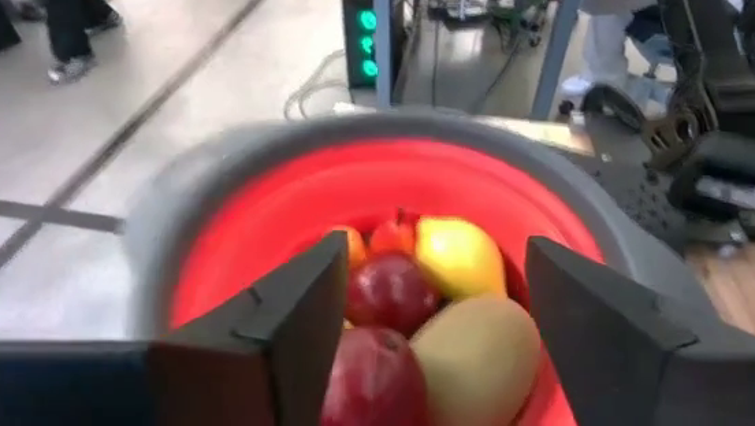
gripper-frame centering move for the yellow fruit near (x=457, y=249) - 17 mm to the right / 49 mm down.
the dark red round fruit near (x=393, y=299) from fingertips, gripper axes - 14 mm to the left / 60 mm down / 72 mm forward.
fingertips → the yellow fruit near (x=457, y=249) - 110 mm.
